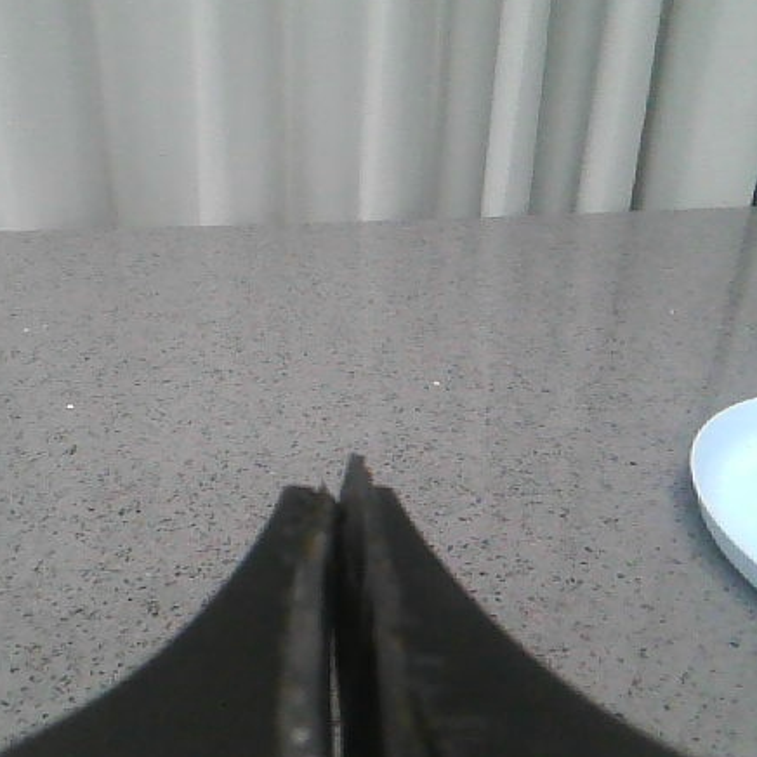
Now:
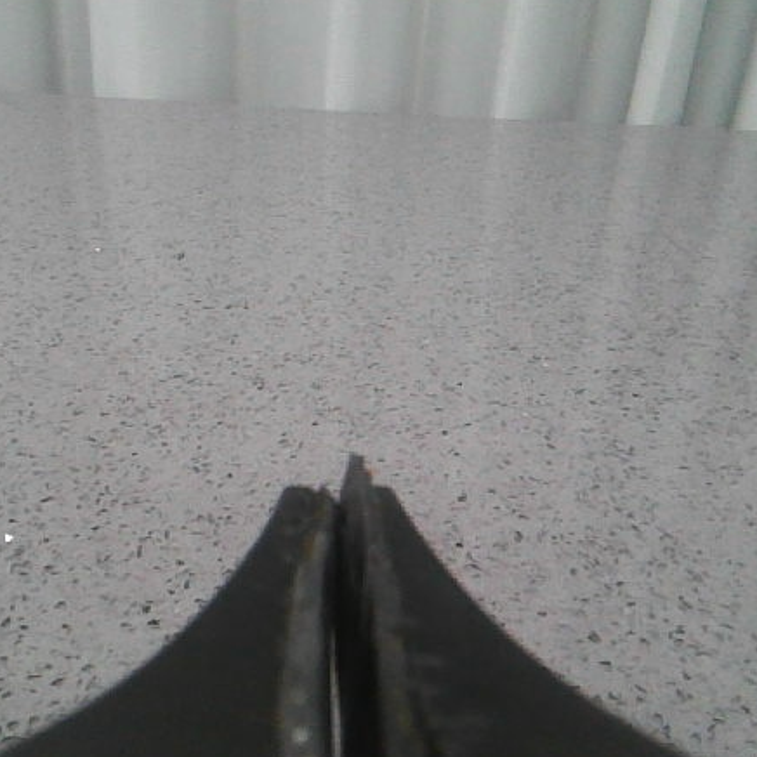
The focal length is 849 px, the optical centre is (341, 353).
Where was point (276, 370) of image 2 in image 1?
[165, 588]
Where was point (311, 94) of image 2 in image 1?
[188, 212]
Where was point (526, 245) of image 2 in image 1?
[388, 396]
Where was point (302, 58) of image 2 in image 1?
[176, 180]
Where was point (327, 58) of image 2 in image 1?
[199, 179]
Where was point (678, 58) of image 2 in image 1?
[520, 160]
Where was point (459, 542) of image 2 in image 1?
out of view
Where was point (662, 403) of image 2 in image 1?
[497, 583]
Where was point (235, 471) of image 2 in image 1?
hidden
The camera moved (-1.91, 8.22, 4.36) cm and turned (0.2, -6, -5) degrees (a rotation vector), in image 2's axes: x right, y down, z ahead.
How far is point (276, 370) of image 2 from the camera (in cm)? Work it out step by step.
In image 1: (165, 588)
Lens distortion: small
With the camera's turn undone = (165, 588) rotated by (-0.2, 6, 5) degrees = (236, 575)
Shift in y = 575 - 370 = 205 px
Pixels from centre = 575 - 353 = 222 px
Depth = (focal length · move down - pixels from centre · move ahead) / shift = (849 · 8.22 - 222 · 4.36) / 205 = (6978.78 - 967.92) / 205 = 6010.86 / 205 = 29.3 cm
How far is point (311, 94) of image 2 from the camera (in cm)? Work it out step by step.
In image 1: (188, 212)
Lens distortion: small
With the camera's turn undone = (188, 212) rotated by (-0.2, 6, 5) degrees = (291, 208)
Shift in y = 208 - 94 = 114 px
Pixels from centre = 208 - 353 = -145 px
Depth = (focal length · move down - pixels from centre · move ahead) / shift = (849 · 8.22 - (-145) · 4.36) / 114 = (6978.78 - (-632.2)) / 114 = 7610.98 / 114 = 66.8 cm
